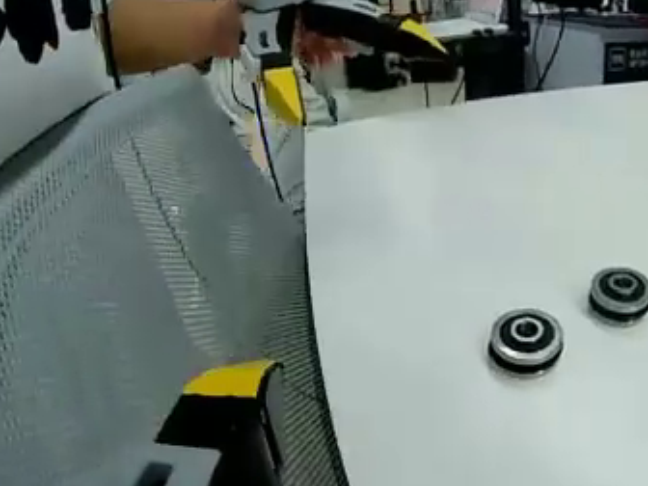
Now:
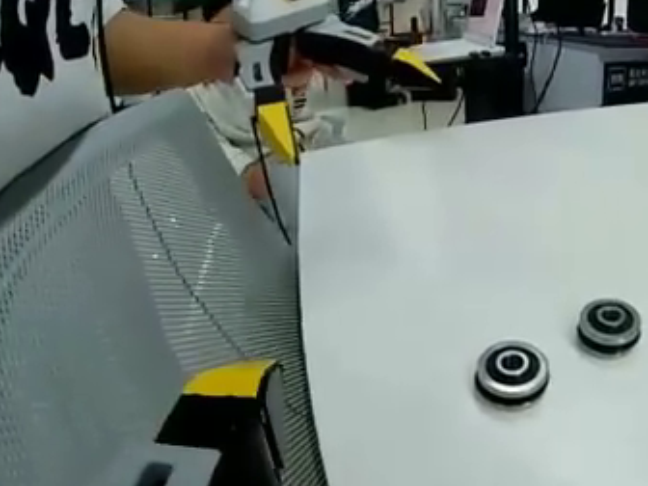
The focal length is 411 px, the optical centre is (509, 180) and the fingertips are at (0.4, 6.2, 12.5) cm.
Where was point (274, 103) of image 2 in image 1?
[282, 67]
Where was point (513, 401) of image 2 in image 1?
[526, 368]
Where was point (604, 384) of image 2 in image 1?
[616, 353]
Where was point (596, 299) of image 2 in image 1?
[608, 267]
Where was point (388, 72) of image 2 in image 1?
[393, 44]
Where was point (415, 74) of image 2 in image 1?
[422, 44]
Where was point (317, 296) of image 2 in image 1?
[325, 270]
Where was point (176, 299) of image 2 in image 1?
[182, 272]
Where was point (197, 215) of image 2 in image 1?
[201, 189]
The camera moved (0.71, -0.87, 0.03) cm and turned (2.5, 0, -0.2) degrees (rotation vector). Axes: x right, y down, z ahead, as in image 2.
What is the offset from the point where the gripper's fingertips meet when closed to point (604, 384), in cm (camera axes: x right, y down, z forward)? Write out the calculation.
Match in image 1: (616, 353)
Lens distortion: large, but it has little effect on this depth
Without the rotation = (616, 353) rotated by (-2.5, 0, 0.2) degrees = (617, 375)
Shift in x = 617 - 604 = 13 px
Pixels from centre = 617 - 509 = 108 px
Depth = (focal length · move right - pixels from centre · move ahead) / shift = (411 · 0.71 - 108 · 0.03) / 13 = (291.81 - 3.24) / 13 = 288.57 / 13 = 22.2 cm
Right of the camera ≈ 5.8 cm
Down from the camera ≈ 12.4 cm
Offset = (right, down, depth) - fingertips = (5.8, 12.4, 22.2) - (0.4, 6.2, 12.5) = (5.4, 6.2, 9.7) cm
Between the fingers? no
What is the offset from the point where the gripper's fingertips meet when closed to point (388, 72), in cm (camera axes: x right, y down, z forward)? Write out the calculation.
Match in image 1: (393, 44)
Lens distortion: small
Without the rotation = (393, 44) rotated by (-2.5, 0, 0.2) degrees = (395, 63)
Shift in y = 63 - 72 = -9 px, too small to triangulate
Depth ≈ 30.4 cm
Right of the camera ≈ -9.4 cm
Down from the camera ≈ -8.5 cm
Offset = (right, down, depth) - fingertips = (-9.4, -8.5, 30.4) - (0.4, 6.2, 12.5) = (-9.8, -14.7, 17.9) cm
Between the fingers? no
